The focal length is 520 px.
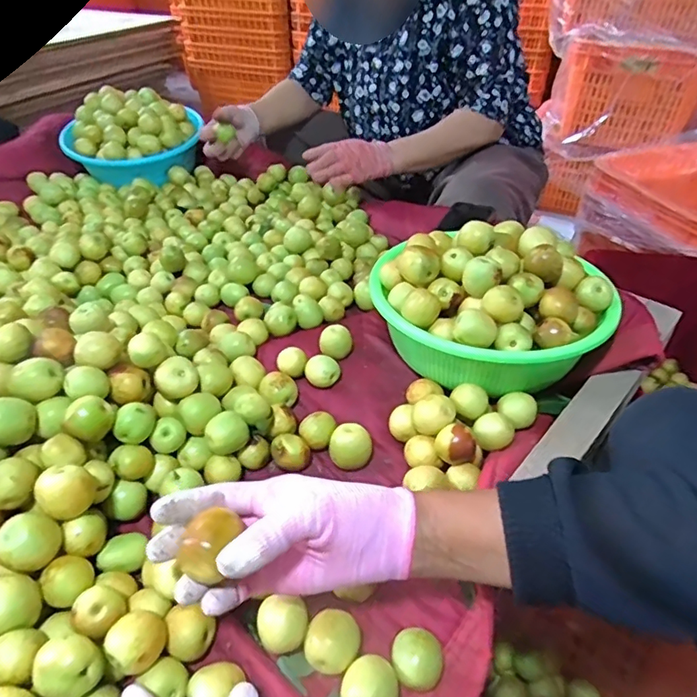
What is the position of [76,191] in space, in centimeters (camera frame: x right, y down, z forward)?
(-53.1, -30.7, 100.5)

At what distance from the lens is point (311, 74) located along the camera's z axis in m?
1.138

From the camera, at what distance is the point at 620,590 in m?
0.316

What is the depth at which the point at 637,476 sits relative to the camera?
336 mm

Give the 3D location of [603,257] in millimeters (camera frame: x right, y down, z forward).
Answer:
(538, -191, 1087)

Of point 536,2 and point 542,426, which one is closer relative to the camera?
point 542,426

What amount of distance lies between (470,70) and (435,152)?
0.152 m

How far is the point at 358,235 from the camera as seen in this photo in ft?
2.680

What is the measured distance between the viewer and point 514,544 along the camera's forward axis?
33.1cm

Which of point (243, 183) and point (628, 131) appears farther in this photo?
point (628, 131)

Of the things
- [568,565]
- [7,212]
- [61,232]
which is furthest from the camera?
[7,212]

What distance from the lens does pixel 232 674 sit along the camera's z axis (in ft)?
1.178

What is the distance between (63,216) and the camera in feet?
3.014

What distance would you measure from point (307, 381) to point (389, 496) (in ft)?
0.846

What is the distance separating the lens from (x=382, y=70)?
1023 millimetres

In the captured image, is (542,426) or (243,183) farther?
(243,183)

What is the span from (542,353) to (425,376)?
0.441ft

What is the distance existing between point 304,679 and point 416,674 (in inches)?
3.31

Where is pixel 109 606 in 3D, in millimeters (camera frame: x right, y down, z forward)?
(-170, 184, 367)

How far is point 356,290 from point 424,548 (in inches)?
17.76

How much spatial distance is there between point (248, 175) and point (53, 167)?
1.380 feet

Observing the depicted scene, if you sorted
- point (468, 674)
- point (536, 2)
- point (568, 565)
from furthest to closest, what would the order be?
point (536, 2), point (468, 674), point (568, 565)

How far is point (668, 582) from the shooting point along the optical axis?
30.5cm
